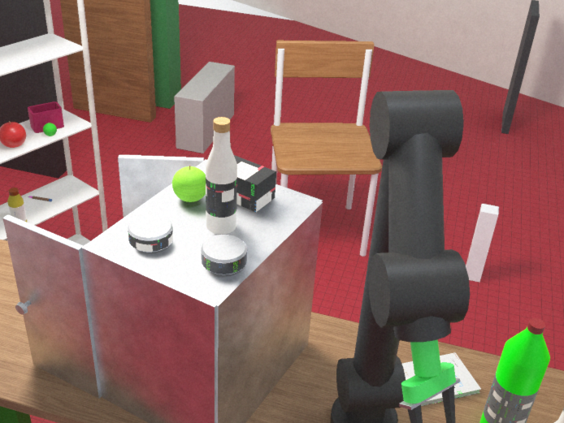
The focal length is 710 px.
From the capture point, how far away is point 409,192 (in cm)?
106.5

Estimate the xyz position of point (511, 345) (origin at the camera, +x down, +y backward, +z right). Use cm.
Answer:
(26.5, -140.7, 45.4)

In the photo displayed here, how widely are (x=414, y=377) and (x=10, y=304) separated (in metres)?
1.14

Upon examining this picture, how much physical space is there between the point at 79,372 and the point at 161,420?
21.8 centimetres

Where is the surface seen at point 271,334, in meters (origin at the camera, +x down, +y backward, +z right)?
(0.259, -1.486, -0.021)

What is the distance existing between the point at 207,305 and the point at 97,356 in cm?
40.0

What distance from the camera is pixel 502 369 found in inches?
56.25

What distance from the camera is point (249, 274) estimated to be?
1286 mm

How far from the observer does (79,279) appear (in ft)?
4.47

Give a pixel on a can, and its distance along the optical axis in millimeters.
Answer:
(150, 233), 1314 millimeters

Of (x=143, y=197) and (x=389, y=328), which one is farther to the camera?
(x=143, y=197)

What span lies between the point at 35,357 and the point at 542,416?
114.7 cm

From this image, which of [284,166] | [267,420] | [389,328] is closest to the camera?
[389,328]

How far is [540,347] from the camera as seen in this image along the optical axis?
137.8 cm

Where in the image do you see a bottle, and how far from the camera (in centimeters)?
(515, 385), 141.4 centimeters

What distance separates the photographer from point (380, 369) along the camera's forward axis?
1.39m

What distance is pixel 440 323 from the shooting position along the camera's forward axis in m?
1.03

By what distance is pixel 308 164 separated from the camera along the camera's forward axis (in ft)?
9.68
